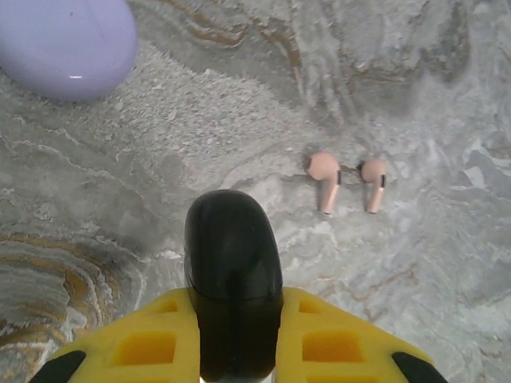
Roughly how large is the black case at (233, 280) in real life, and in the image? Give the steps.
Actual size ~ 4.4 cm
Endpoints: (222, 189), (246, 380)
Size in the image = sqrt((246 - 222)**2 + (380 - 189)**2) = 193 px
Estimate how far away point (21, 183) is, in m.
0.122
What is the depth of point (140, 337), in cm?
6.9
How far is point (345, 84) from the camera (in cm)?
22.8
